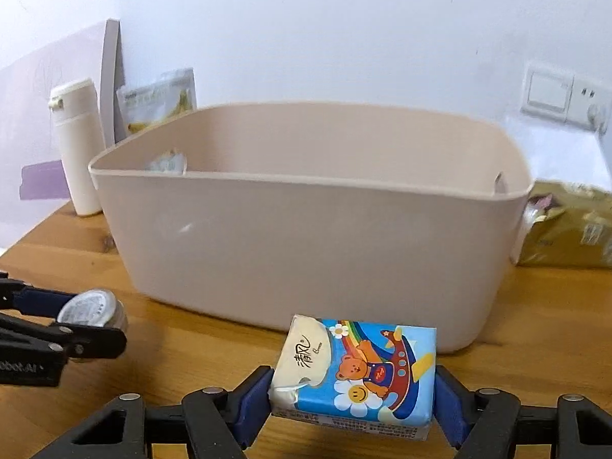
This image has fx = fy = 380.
Q1. Between the tissue pack seen at (348, 375) and the beige bin seen at (317, 209), which is further from where the shot was taken?
A1. the beige bin

Q2. Before the grasp: does the tissue pack seen at (348, 375) fit within a 22 millimetres grip aperture? (Y/N)
A2. N

Q3. Find the distance between the tissue pack seen at (348, 375) and the beige bin seen at (317, 209).
A3. 81 millimetres

